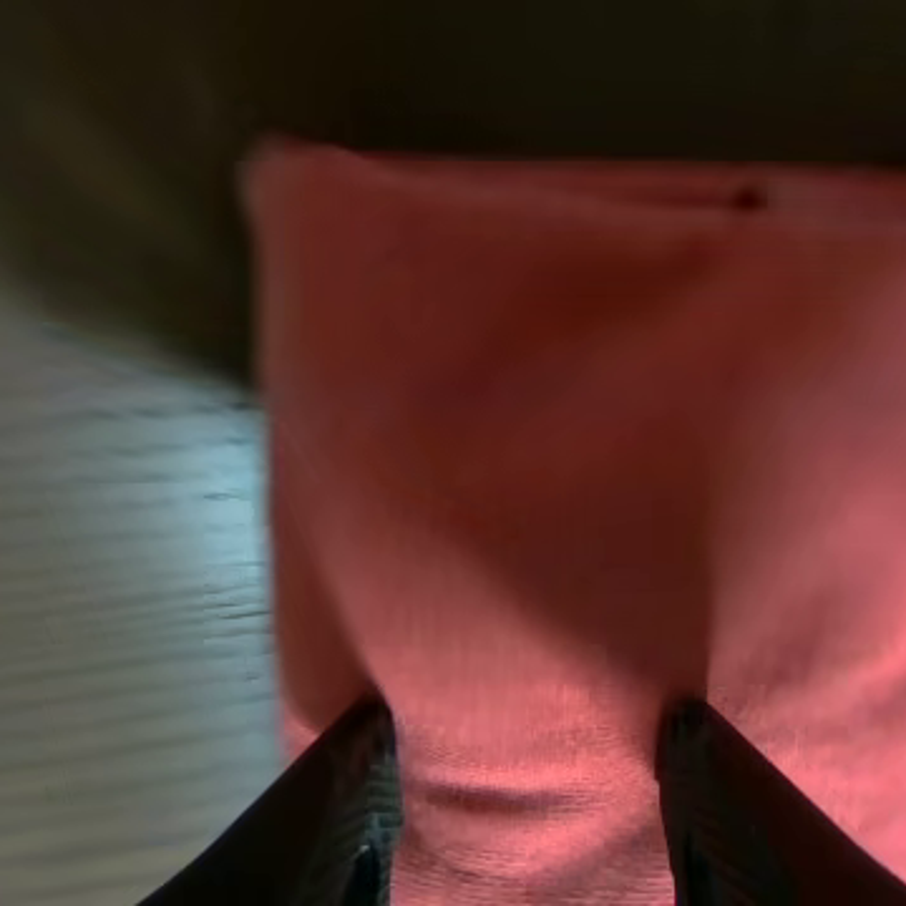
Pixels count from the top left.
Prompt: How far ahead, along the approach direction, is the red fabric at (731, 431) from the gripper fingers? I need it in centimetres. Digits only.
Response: 2.6

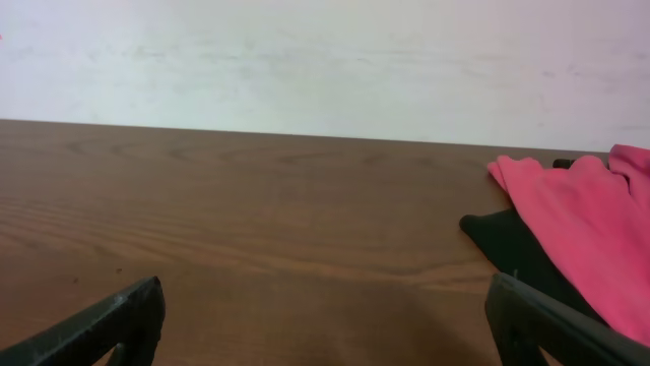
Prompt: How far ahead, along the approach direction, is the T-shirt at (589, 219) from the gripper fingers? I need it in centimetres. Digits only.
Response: 24.8

